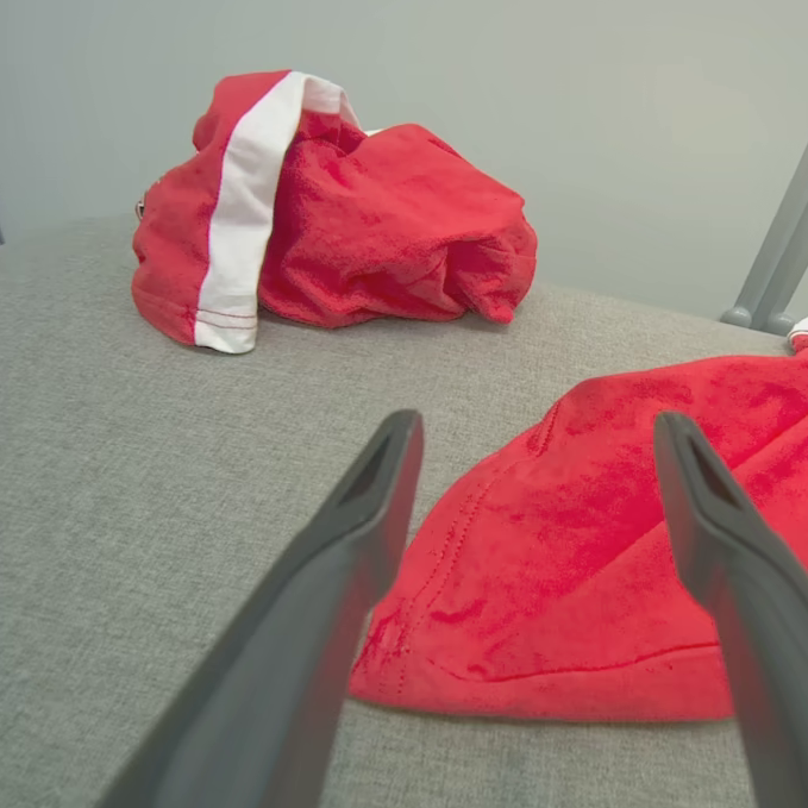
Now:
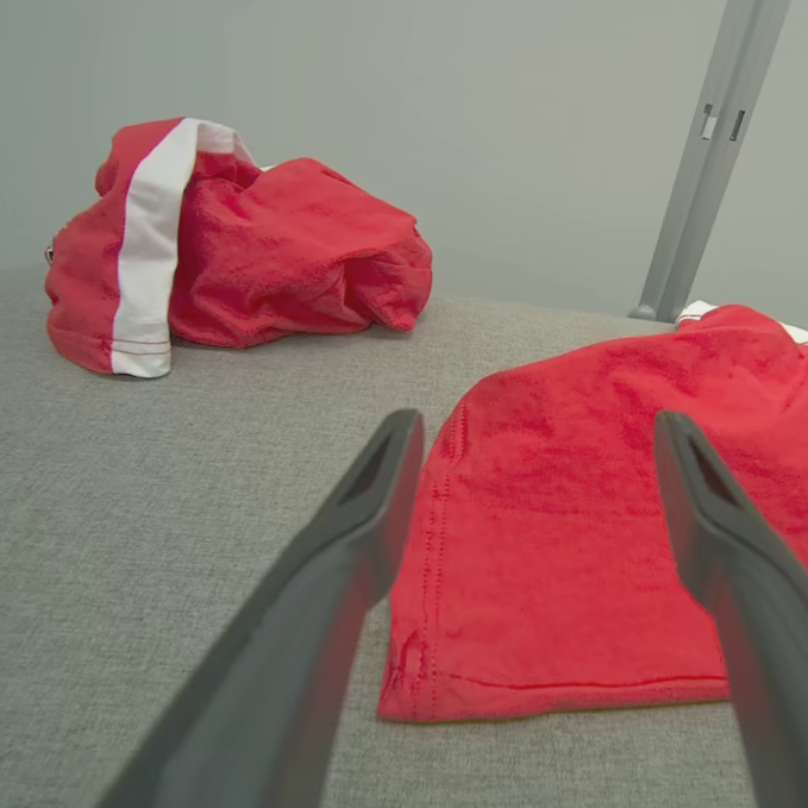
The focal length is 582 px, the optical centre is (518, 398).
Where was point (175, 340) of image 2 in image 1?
[263, 314]
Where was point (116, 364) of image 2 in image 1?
[199, 336]
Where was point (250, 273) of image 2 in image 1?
[347, 248]
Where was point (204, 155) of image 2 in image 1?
[308, 113]
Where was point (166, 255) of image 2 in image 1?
[260, 221]
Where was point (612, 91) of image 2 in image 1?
[738, 71]
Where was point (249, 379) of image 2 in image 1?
[335, 364]
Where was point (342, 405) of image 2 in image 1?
[433, 405]
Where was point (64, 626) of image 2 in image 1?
[119, 644]
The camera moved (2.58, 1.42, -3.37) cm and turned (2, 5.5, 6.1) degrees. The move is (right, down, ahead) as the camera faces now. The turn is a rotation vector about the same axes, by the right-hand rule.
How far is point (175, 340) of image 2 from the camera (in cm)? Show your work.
Same point in image 1: (263, 314)
Lens distortion: small
Corrected for the turn = (263, 314) rotated by (-2, -5.5, -6.1) degrees = (188, 363)
Parallax in y = 363 - 340 = 23 px
Pixels from centre = 363 - 398 = -35 px
Depth = (focal length * move down - pixels from centre * move ahead) / parallax = (582 * 1.42 - (-35) * (-3.37)) / 23 = (826.44 - 117.95) / 23 = 708.49 / 23 = 30.8 cm
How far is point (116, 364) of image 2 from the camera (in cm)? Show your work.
Same point in image 1: (199, 336)
Lens distortion: small
Corrected for the turn = (199, 336) rotated by (-2, -5.5, -6.1) degrees = (119, 393)
Parallax in y = 393 - 364 = 29 px
Pixels from centre = 393 - 398 = -5 px
Depth = (focal length * move down - pixels from centre * move ahead) / parallax = (582 * 1.42 - (-5) * (-3.37)) / 29 = (826.44 - 16.85) / 29 = 809.59 / 29 = 27.9 cm
